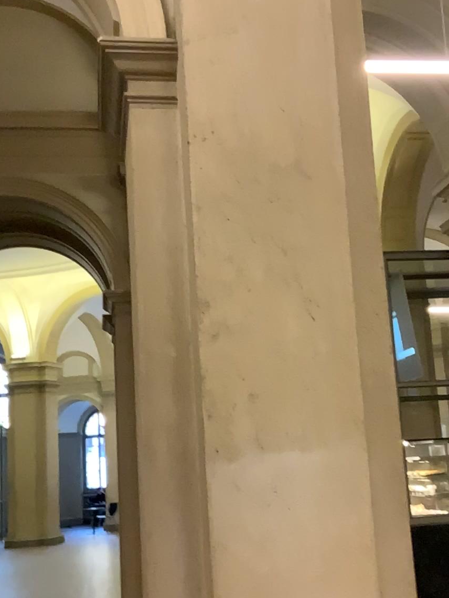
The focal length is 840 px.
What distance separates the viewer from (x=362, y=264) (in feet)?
9.48

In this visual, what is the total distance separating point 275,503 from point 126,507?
0.56 m

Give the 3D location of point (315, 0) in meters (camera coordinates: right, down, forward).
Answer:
(0.32, -1.07, 3.01)

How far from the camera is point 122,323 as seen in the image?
2955 millimetres

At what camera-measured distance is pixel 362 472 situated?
2.72 meters

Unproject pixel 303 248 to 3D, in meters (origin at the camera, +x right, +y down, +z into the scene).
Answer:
(0.26, -0.17, 2.80)

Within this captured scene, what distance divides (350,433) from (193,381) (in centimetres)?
54

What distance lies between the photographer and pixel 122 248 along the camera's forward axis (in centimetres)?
298

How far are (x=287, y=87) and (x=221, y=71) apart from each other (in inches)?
9.4

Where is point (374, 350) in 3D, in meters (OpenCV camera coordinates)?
(0.52, 0.18, 2.91)

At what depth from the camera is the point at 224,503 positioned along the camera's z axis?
2.61m

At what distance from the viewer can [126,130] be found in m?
3.06

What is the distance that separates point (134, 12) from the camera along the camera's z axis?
3055 millimetres

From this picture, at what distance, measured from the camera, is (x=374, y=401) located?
287 cm

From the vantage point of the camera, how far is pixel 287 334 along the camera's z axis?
274 cm

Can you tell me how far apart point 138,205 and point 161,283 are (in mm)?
306
